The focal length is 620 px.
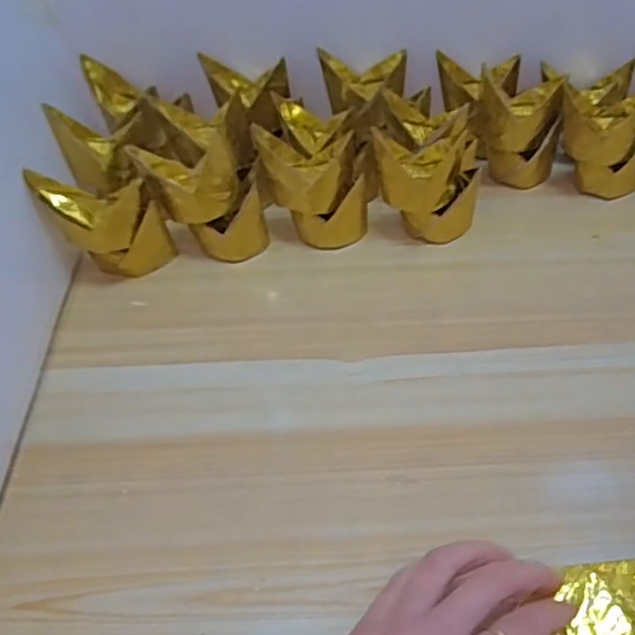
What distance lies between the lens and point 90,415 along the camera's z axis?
0.396m

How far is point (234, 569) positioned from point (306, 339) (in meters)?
0.145

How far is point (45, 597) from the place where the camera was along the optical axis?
0.332 meters

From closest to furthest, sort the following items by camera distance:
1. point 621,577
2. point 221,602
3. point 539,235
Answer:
1. point 621,577
2. point 221,602
3. point 539,235

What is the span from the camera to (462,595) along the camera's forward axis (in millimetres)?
226

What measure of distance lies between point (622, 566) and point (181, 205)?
33.5cm

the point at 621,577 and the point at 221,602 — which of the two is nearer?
the point at 621,577

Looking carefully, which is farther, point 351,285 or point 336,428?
point 351,285

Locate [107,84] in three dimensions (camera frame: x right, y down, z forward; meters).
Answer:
(-0.131, -0.150, 0.511)

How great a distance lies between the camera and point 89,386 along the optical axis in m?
0.410

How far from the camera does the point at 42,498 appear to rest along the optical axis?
14.38 inches

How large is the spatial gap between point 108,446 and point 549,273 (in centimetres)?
28.3

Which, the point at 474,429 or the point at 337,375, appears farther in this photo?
the point at 337,375

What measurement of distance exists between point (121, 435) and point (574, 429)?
0.832ft

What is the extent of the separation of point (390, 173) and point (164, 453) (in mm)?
214

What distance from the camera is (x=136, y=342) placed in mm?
427

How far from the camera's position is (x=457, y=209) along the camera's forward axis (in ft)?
1.369

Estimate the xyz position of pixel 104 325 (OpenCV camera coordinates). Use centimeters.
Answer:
(-12.5, 1.0, 44.0)

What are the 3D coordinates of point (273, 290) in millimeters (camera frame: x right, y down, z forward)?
(-24, -14, 434)

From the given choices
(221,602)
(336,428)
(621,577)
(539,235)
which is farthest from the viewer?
(539,235)

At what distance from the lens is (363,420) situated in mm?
352

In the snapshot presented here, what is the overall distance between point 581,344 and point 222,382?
0.215 m

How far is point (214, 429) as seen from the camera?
14.58 inches
